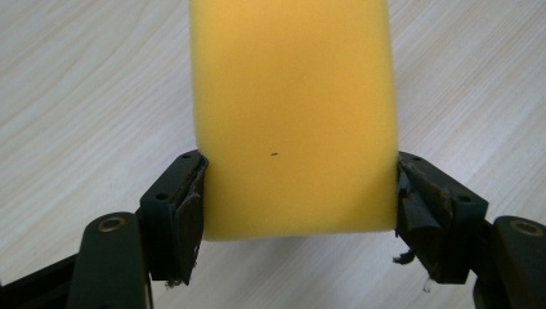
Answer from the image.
the point at 277,170 range from camera: 9.2 centimeters.
deeper of the point at 419,241 and the point at 479,126: The point at 479,126.
range the point at 361,128 to the point at 277,170: 3.1 centimeters.
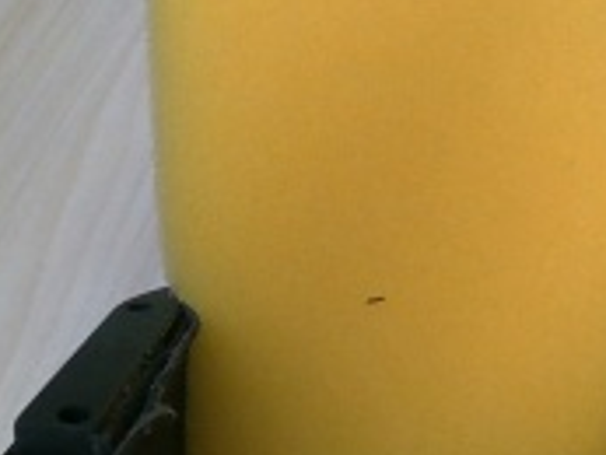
the point at 509,264 range from camera: 9.0 centimeters.
deeper of the point at 71,5 and the point at 467,113: The point at 71,5.
range the point at 467,113 to the point at 260,82: 2.6 centimeters.
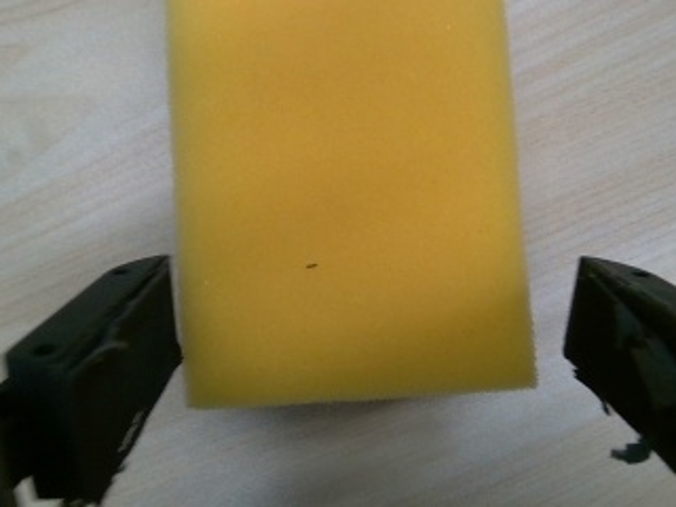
the point at 36,123 range from camera: 12.5 centimeters.
deeper of the point at 83,415 and the point at 622,250: The point at 622,250.
range the point at 440,406 to the point at 622,250: 6.5 centimeters.
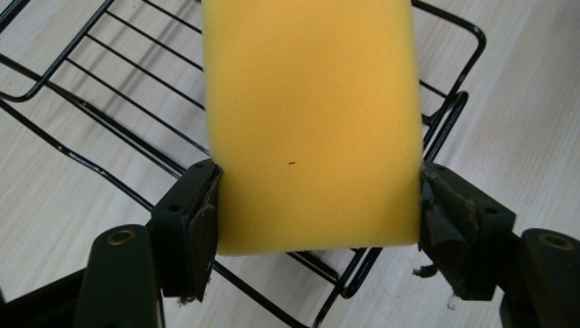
the point at 225,182 range from camera: 9.5 centimeters.
deeper of the point at 122,25 and the point at 379,190: The point at 122,25.
range the point at 437,231 to the point at 122,25: 23.3 centimeters.
